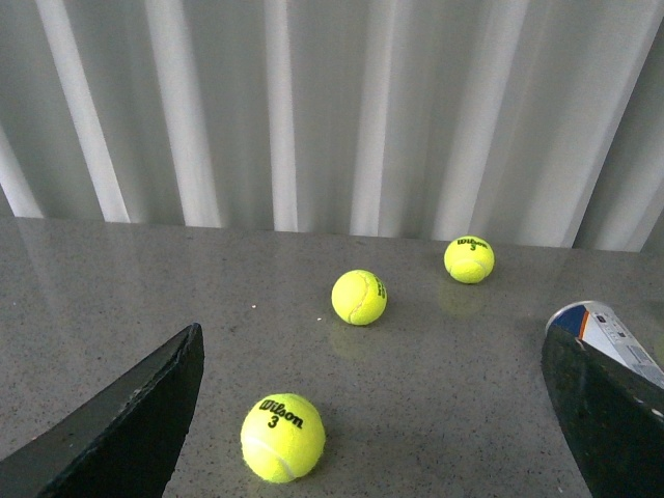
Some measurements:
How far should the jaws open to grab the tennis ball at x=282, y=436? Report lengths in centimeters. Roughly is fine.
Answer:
Approx. 7 centimeters.
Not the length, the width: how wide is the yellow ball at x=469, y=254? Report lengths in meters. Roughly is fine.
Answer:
Approx. 0.07 meters.
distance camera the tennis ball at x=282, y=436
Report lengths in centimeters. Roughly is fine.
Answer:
Approx. 31 centimeters.
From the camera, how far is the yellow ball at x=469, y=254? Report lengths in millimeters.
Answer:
Approx. 575 millimeters.
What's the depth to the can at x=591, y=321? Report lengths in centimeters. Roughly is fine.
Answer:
Approx. 38 centimeters.
